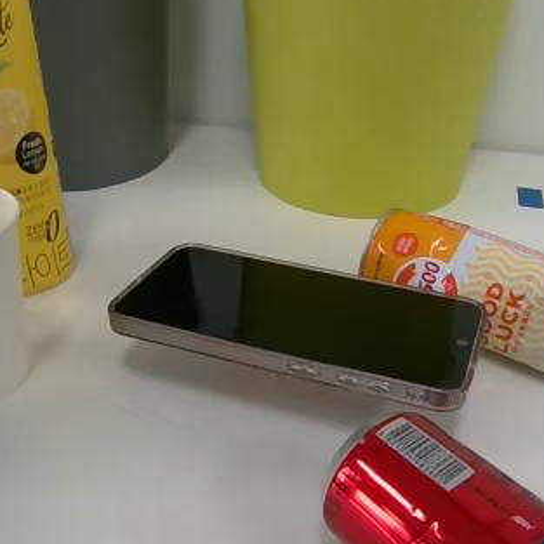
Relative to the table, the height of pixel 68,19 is 0.12 metres.
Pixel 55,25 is 0.11 metres above the table.
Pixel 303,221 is 0.00 metres above the table.
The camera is 0.20 metres above the table.
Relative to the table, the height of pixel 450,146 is 0.05 metres.
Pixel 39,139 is 0.08 metres above the table.
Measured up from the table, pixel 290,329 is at 0.04 metres.
